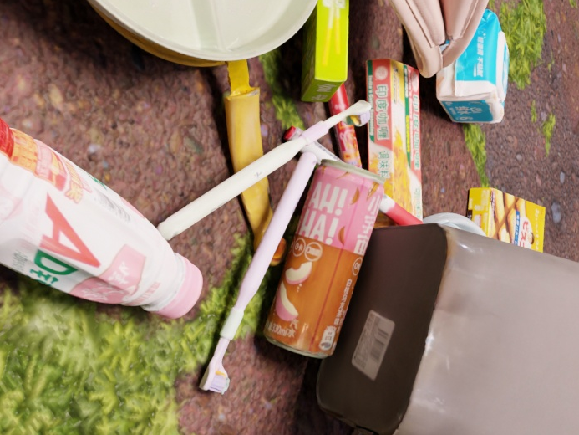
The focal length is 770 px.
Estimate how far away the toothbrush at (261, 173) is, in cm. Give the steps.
Edge pixels: (158, 231), (371, 104)
True size parallel to the image plane ~ 17.8 cm
Size in the image = sqrt((371 - 158)**2 + (231 - 104)**2) = 248 px
Depth = focal length * true size / size in the image = 770 * 17.8 / 248 = 55.3 cm
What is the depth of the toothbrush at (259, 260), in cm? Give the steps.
Edge pixels: (307, 151), (211, 392)
True size parallel to the image plane ~ 19.1 cm
Size in the image = sqrt((307 - 211)**2 + (392 - 151)**2) = 259 px
Depth = focal length * true size / size in the image = 770 * 19.1 / 259 = 56.8 cm
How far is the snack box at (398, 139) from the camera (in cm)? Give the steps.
Edge pixels: (394, 59), (398, 203)
True size parallel to the image plane ~ 13.4 cm
Size in the image = sqrt((398 - 394)**2 + (203 - 59)**2) = 144 px
Depth = focal length * true size / size in the image = 770 * 13.4 / 144 = 71.7 cm
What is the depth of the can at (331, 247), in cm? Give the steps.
Edge pixels: (354, 167), (293, 352)
True size parallel to the image plane ~ 15.2 cm
Size in the image = sqrt((354 - 293)**2 + (352 - 167)**2) = 195 px
Depth = focal length * true size / size in the image = 770 * 15.2 / 195 = 60.0 cm
